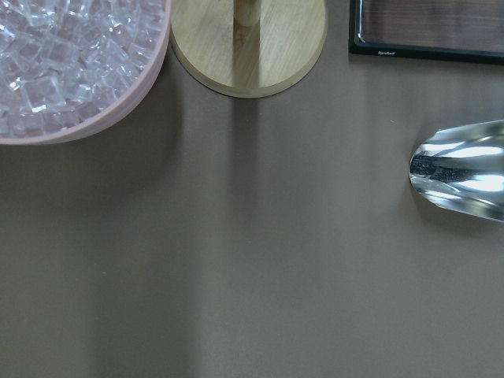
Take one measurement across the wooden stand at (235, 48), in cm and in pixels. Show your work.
Physical span: about 13.7 cm
Edge pixels: (174, 48), (321, 48)
Apparent span = 321 - 174 = 147 px
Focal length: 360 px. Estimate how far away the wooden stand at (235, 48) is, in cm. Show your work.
Distance from the camera = focal length * physical span / apparent span = 360 * 13.7 / 147 = 33.6 cm
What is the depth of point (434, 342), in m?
0.334
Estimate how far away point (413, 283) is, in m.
0.337
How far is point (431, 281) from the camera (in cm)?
33.8
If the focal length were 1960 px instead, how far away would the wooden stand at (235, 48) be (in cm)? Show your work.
Distance from the camera = focal length * physical span / apparent span = 1960 * 13.7 / 147 = 182.7 cm
